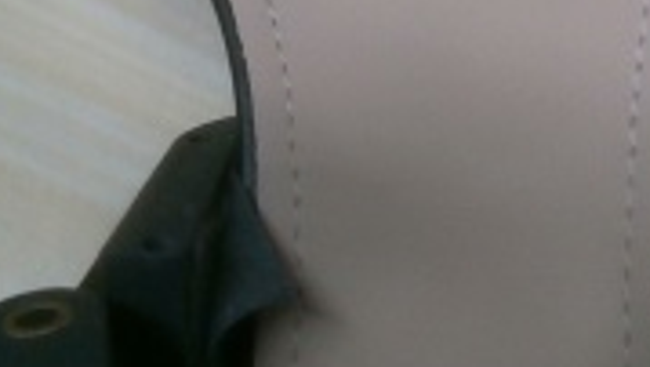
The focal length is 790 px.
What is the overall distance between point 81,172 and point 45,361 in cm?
11.0

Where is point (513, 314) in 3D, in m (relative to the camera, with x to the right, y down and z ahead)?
(0.018, 0.013, 0.077)

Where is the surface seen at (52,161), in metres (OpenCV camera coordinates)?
(-0.057, -0.005, 0.169)

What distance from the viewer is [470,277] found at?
0.254ft

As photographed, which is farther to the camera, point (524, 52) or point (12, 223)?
point (12, 223)

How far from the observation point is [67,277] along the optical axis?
0.17 m

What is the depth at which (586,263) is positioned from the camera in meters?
0.08

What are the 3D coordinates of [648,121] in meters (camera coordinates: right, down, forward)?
(0.031, -0.006, 0.074)

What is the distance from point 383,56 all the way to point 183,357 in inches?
1.33

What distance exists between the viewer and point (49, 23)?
169 millimetres

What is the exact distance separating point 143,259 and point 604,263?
43 mm

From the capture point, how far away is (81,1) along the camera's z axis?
167mm

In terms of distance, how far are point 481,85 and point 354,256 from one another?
0.02 m

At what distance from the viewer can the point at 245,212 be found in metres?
0.08

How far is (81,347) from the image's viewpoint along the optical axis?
0.06 metres

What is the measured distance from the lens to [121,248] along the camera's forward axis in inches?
2.84

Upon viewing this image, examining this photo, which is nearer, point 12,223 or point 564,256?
point 564,256

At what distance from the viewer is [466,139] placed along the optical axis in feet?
0.25

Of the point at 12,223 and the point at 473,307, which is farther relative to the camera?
the point at 12,223
